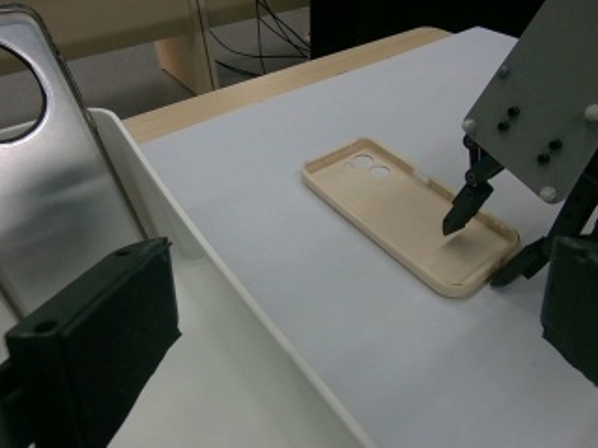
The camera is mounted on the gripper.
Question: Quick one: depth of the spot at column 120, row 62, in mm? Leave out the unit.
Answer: 2271

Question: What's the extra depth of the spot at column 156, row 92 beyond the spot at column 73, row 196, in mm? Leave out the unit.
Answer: 1761

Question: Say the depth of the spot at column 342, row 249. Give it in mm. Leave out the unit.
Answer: 285

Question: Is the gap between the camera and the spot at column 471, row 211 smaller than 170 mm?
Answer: nope

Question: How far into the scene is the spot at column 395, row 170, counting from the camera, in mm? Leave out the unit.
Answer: 348

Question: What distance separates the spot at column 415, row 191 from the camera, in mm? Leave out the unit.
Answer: 328

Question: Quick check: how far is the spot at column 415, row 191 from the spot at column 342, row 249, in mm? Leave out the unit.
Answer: 90

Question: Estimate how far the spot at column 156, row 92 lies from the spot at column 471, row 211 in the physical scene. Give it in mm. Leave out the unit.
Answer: 2016

